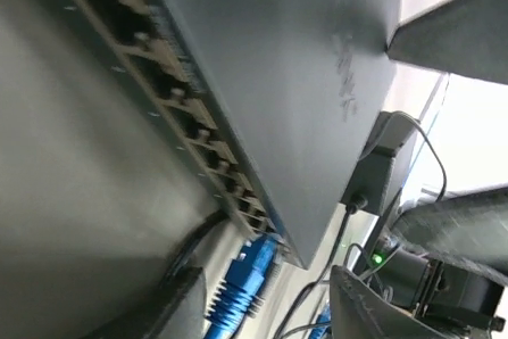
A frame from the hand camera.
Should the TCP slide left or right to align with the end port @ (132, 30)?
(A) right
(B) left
B
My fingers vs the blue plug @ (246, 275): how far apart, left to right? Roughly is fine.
Left by 6 mm.
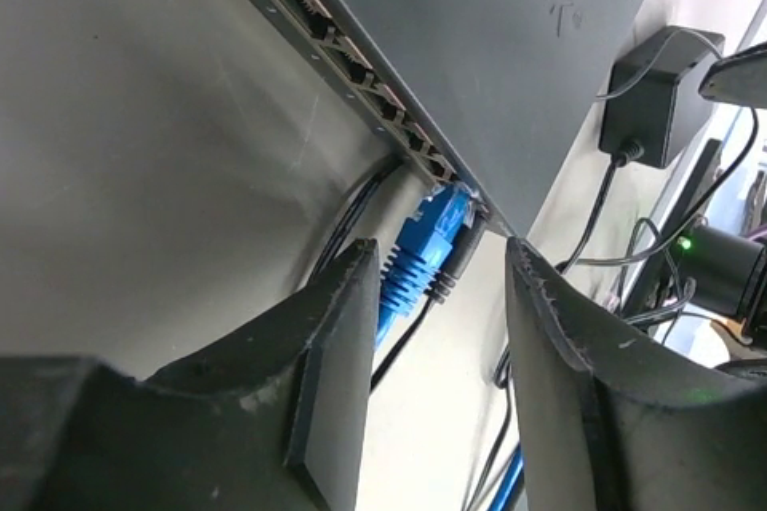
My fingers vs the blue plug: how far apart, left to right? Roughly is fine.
Left by 4 mm.
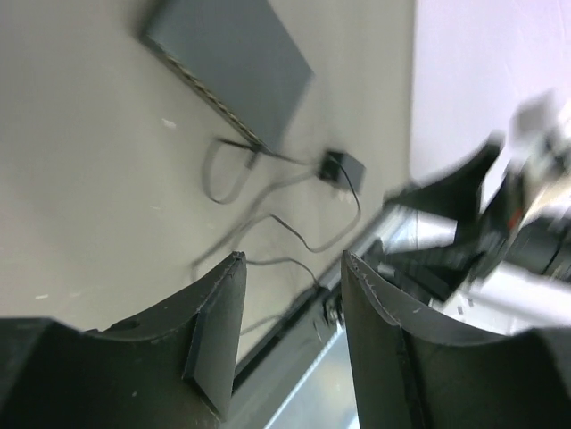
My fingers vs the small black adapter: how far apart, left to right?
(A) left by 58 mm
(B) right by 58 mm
B
